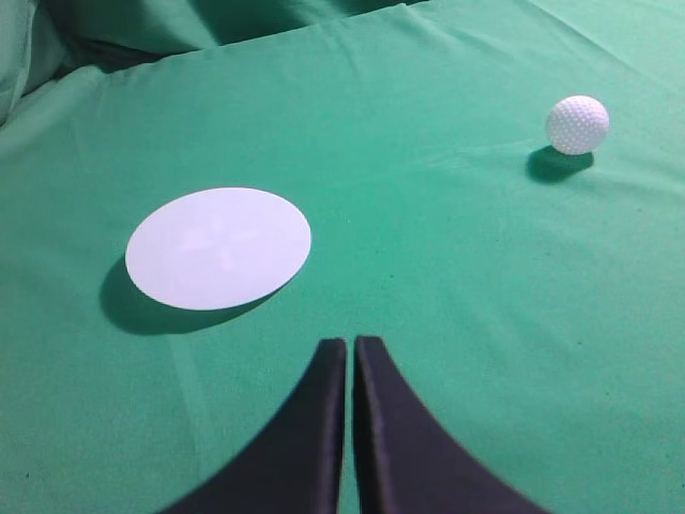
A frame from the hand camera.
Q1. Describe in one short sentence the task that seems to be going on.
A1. The gripper seems to be set up to pick up the ball and put it on the plate.

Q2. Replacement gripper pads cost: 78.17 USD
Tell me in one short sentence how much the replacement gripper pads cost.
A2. The replacement gripper pads cost 78.17 USD.

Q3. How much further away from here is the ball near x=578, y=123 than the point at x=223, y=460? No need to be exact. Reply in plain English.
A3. The distance from the camera to the ball near x=578, y=123 exceeds that to the point at x=223, y=460 by 4 in.

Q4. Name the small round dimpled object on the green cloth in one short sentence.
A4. It is a white golf ball.

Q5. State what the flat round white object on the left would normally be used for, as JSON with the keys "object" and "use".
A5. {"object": "plate", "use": "holding or serving food"}

